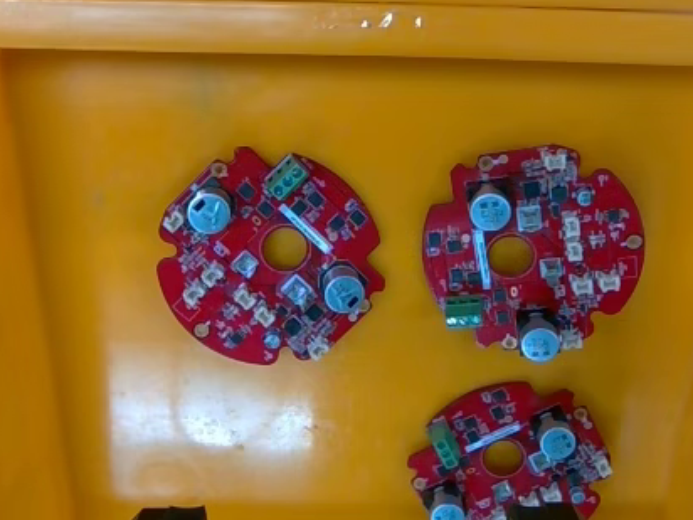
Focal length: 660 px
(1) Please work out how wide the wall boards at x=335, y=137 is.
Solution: This photo doesn't show any wall boards.
(2) How wide is the round red circuit boards at x=269, y=256 from the gripper's point of view?
Solution: 92 mm
(3) Can you see a yellow bin? (Y/N)
Solution: Y
